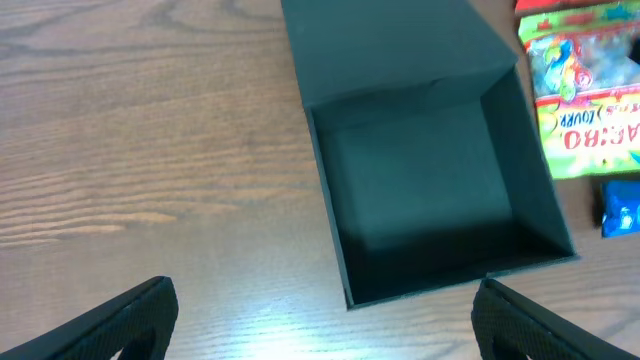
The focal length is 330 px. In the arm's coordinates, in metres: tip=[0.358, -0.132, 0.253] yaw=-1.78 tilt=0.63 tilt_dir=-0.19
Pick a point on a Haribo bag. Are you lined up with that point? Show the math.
Haribo bag: pixel (578, 40)
Spot straight below the gripper: (324, 252)
Error right in the image ≈ 0.281 m
Error up in the image ≈ 0.232 m
Image right, in the arm's axes = (cos(yaw), sin(yaw)) = (cos(-1.78), sin(-1.78)) = (-0.208, -0.978)
Image up, in the arm's axes = (-sin(yaw), cos(yaw)) = (0.978, -0.208)
Move = error right * image right + error up * image up = 0.281 * (-0.208, -0.978) + 0.232 * (0.978, -0.208) = (0.168, -0.323) m
New position = tip + move = (0.358, -0.132) + (0.168, -0.323) = (0.526, -0.455) m
Length of the move = sqrt(0.168^2 + (-0.323)^2) = 0.364 m
Lined up (within 0.02 m)? 0.364 >= 0.02, so no
